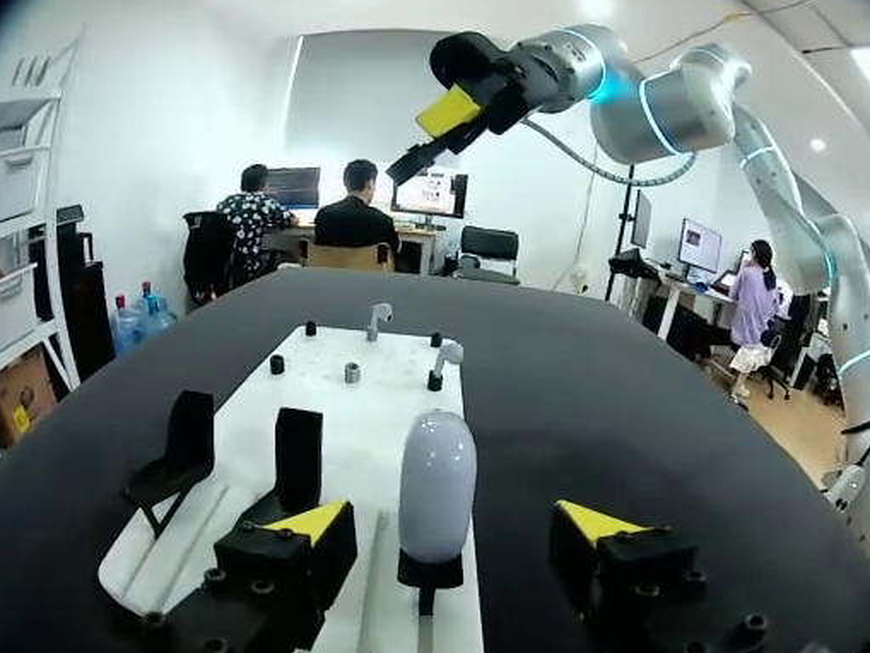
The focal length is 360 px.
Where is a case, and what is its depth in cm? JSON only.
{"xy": [438, 482], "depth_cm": 9.9}
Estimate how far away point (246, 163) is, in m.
2.34
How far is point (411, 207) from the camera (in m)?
2.35
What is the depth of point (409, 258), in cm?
220.7
